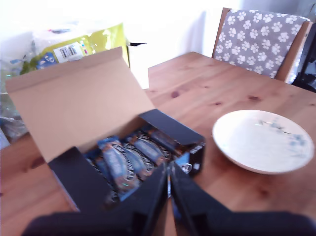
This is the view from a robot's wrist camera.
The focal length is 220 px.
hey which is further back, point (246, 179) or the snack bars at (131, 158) It's point (246, 179).
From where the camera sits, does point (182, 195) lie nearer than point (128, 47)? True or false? True.
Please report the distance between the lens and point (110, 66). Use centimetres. Depth: 46.7 cm.
